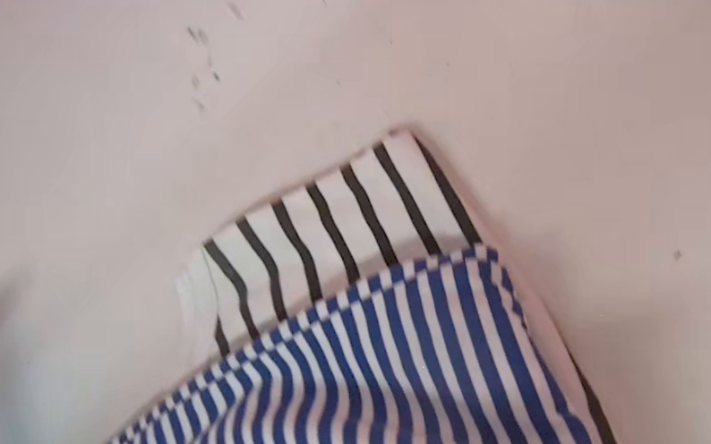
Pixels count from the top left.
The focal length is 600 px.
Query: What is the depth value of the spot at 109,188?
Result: ~378 millimetres.
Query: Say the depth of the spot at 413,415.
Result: ~222 millimetres.
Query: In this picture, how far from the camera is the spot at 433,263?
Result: ~233 millimetres.
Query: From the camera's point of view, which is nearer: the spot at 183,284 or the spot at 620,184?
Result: The spot at 620,184.
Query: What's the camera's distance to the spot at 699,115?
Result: ~206 millimetres.
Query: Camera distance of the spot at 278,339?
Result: ~263 millimetres.
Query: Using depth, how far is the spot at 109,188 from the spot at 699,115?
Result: ~311 millimetres.
